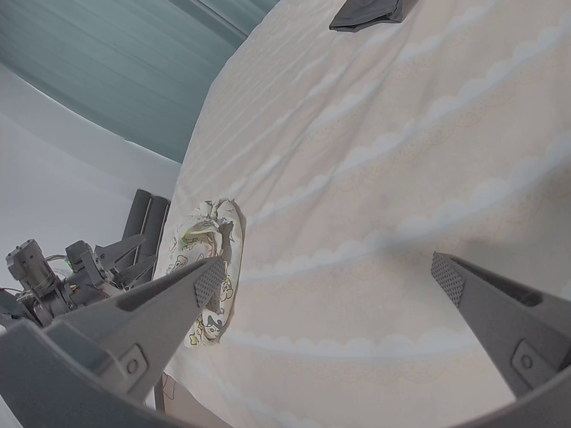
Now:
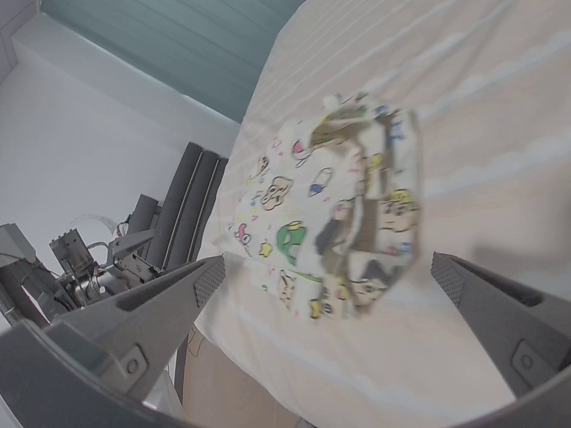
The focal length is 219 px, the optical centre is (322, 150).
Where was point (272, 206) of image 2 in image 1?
hidden
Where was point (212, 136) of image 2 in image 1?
[160, 181]
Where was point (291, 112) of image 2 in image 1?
[200, 190]
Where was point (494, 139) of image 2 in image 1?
[267, 253]
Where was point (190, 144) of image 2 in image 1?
[138, 191]
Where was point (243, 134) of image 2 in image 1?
[176, 196]
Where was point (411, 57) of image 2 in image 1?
[253, 170]
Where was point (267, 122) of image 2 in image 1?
[188, 192]
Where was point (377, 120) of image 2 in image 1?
[219, 228]
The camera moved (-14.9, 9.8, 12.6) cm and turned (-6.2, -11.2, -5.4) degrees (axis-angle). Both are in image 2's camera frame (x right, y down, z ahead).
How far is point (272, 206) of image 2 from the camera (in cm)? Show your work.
In image 1: hidden, so can't triangulate
Estimated depth ≈ 24.7 cm
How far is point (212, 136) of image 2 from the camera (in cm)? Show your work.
In image 1: (160, 181)
Lens distortion: too large to triangulate
Estimated depth ≈ 211.6 cm
